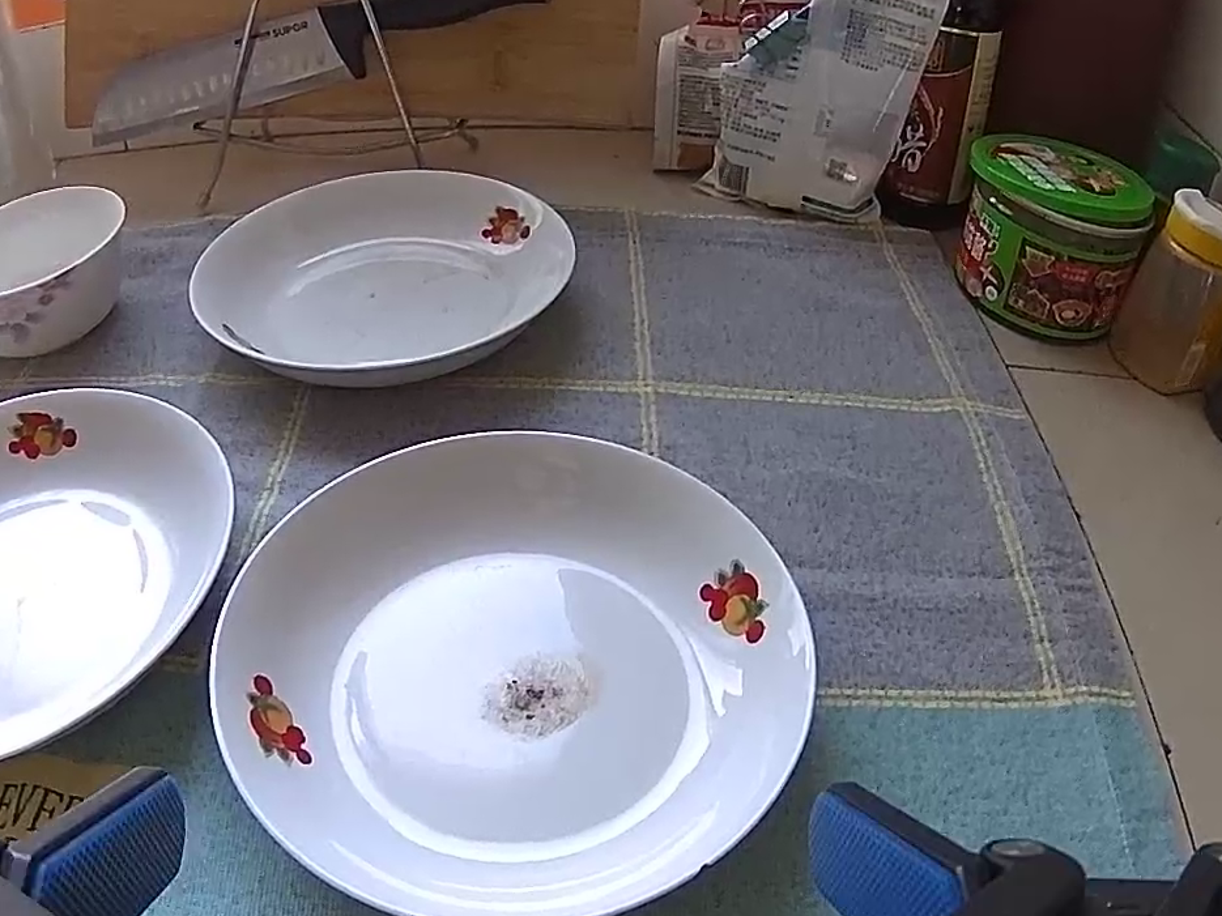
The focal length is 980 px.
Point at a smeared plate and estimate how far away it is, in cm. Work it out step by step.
Location: (515, 677)
Edges: (211, 682), (814, 682)
Size in the image = 814 - 211 = 603 px
True size: about 17.6 cm
Distance = focal length * true size / size in the image = 980 * 17.6 / 603 = 28.6 cm
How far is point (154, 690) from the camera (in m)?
0.312
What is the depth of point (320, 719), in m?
0.296
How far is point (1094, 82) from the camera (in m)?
0.430
